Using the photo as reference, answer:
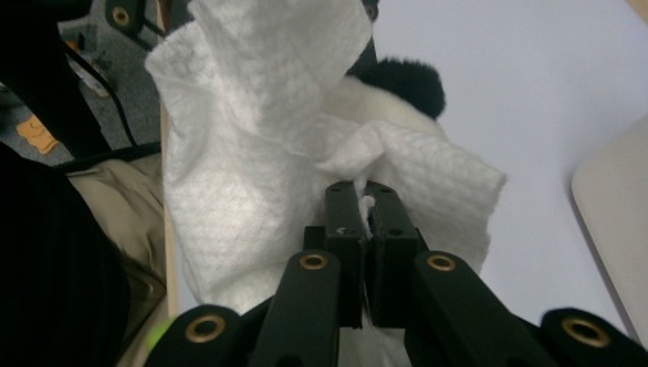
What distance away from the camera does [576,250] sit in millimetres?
254

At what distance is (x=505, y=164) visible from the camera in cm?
28.5

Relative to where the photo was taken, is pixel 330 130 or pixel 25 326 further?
pixel 25 326

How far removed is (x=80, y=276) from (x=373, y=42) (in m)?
0.359

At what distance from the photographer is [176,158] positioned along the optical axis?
107 millimetres

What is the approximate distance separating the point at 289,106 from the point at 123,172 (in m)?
0.370

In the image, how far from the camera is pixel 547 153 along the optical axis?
0.290m

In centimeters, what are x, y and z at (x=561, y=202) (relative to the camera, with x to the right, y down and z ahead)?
(19.5, 1.5, 27.1)

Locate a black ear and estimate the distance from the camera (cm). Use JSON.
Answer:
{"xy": [405, 84], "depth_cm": 31.8}

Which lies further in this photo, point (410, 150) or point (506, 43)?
point (506, 43)

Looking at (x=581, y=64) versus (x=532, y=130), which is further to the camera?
(x=581, y=64)

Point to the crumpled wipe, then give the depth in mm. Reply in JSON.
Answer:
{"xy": [252, 176], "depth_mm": 101}

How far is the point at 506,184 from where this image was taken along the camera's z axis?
0.277m

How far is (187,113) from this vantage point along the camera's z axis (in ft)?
0.338

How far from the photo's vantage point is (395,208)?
0.288ft

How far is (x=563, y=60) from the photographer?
0.337 metres

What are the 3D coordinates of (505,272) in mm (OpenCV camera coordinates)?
(135, 66, 246)

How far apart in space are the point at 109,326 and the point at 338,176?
31.8 cm

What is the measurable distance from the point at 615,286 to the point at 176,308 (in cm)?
31.3
